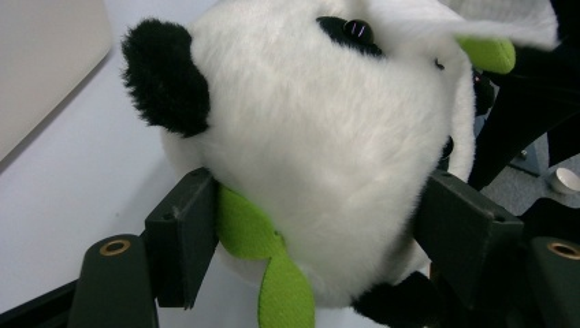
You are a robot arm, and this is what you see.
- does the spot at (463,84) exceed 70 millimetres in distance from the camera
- Yes.
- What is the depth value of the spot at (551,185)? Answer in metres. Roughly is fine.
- 1.29 metres.
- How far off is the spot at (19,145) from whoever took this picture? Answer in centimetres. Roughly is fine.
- 20 centimetres.
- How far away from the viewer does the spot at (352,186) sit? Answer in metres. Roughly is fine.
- 0.10 metres.
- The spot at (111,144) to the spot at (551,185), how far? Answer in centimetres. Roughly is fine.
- 168 centimetres.
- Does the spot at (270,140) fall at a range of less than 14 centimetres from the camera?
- Yes.
